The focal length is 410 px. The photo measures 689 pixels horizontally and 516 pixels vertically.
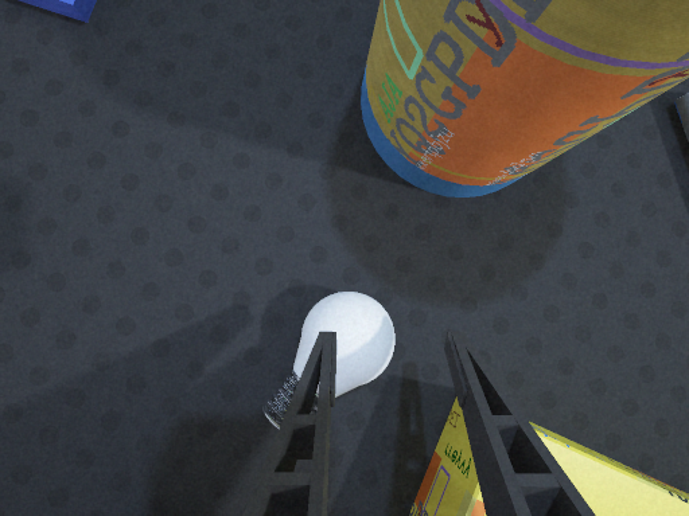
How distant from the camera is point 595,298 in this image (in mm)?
142

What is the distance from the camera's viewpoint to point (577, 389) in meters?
0.139

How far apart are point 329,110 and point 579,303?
0.356ft

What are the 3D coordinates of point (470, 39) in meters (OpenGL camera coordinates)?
(0.022, 0.038, -0.072)

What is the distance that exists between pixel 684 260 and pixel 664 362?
37mm

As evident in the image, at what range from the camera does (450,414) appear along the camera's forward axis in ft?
0.436

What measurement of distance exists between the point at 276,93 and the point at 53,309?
0.328 feet

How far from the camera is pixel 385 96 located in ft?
0.368

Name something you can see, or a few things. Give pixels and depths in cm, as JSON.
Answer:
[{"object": "bulb", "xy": [354, 347], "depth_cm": 10.8}]

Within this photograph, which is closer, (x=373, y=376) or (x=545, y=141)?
(x=545, y=141)

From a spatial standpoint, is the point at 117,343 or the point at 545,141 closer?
the point at 545,141

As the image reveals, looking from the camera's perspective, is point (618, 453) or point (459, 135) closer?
point (459, 135)

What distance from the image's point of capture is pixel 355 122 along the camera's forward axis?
5.62 inches

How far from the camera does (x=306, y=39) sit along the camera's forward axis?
0.145 meters

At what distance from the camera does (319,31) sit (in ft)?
0.477

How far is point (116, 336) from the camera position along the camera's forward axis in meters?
0.129

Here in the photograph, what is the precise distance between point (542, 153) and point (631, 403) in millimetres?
97

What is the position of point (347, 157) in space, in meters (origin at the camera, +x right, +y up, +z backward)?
(0.001, 0.034, -0.141)
